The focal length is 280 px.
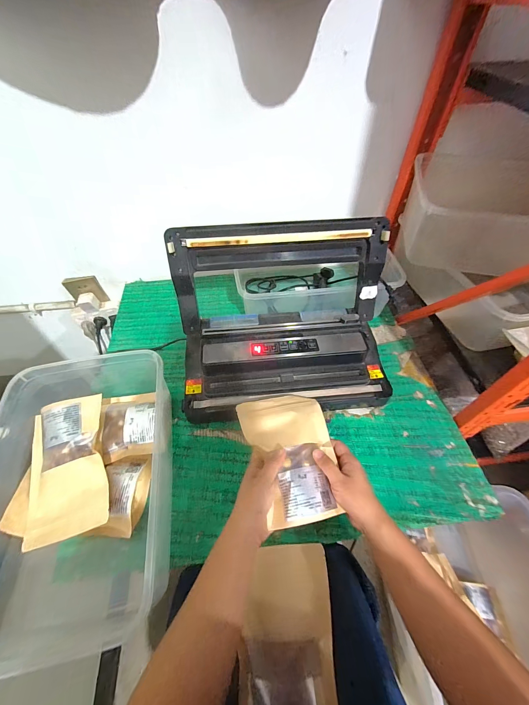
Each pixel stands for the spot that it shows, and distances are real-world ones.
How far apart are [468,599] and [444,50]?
46.35 inches

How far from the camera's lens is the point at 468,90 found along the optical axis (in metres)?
0.493

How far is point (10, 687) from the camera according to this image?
488mm

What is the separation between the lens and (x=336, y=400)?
54.1 centimetres

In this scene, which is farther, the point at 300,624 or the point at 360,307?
the point at 360,307

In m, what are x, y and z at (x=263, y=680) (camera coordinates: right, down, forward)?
(-0.001, 0.416, 0.355)

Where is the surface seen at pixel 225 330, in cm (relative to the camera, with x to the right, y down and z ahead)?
(-7.7, -4.4, 55.6)

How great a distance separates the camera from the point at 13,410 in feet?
1.457

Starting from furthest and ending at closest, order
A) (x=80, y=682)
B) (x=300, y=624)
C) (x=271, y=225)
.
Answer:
1. (x=80, y=682)
2. (x=271, y=225)
3. (x=300, y=624)

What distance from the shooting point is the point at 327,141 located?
22.91 inches

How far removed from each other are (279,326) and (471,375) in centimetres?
39.6

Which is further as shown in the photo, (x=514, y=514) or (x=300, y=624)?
(x=514, y=514)

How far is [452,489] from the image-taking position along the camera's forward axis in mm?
462

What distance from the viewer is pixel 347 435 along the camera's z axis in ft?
1.684

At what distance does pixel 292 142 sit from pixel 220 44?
0.622ft

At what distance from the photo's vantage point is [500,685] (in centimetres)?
25.9

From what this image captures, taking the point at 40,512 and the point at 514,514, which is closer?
the point at 40,512

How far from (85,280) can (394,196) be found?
32.28 inches

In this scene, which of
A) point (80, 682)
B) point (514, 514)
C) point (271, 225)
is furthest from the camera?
point (514, 514)

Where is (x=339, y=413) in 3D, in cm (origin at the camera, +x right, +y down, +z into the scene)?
(14.4, 11.7, 54.1)

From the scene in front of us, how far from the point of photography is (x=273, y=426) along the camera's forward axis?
448mm

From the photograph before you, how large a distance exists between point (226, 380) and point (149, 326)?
0.287m

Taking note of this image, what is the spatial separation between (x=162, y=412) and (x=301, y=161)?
58.6cm
